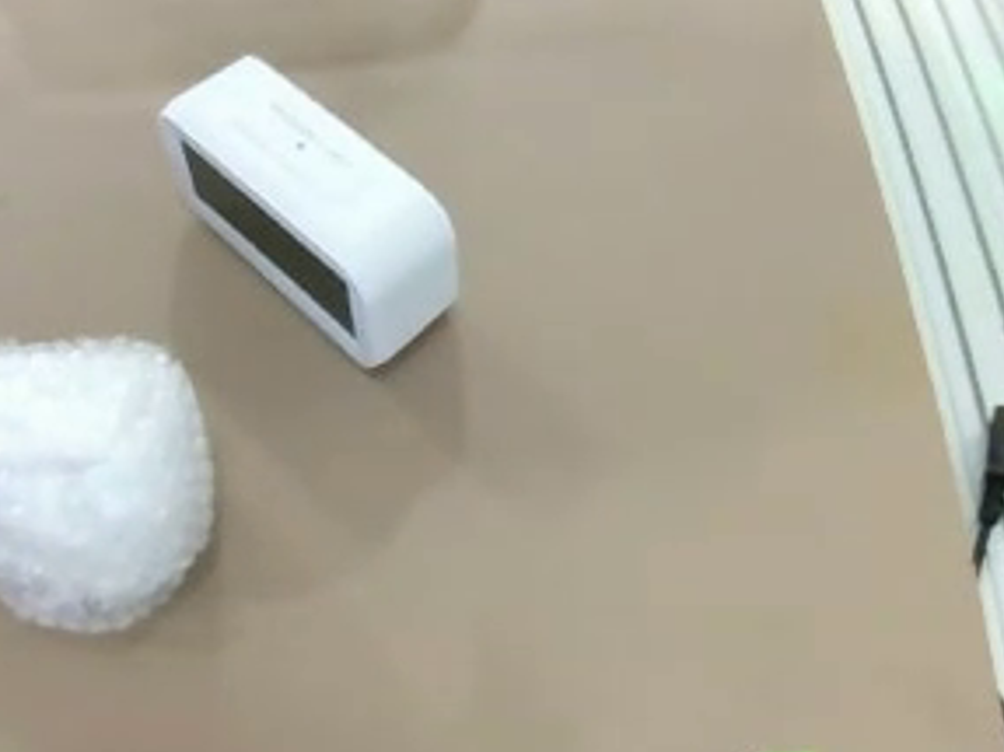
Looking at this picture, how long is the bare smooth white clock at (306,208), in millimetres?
~140 mm
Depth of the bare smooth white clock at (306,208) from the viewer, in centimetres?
~47.4 cm
